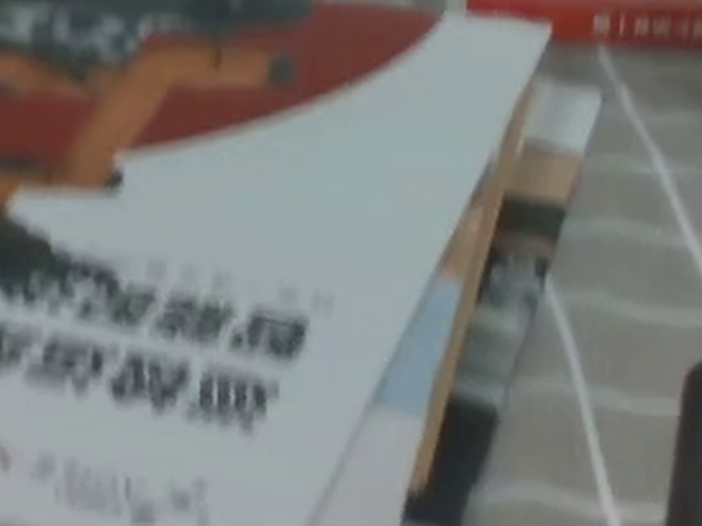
The estimated depth of the spot at (539, 139) from the camera is 49.4 cm.
Going straight from the spot at (124, 327) to the spot at (124, 193) covers 6.3 cm.
From the viewpoint of this photo, the spot at (608, 19) is 56.0 cm away.
The spot at (124, 327) sits 37.0 cm from the camera.
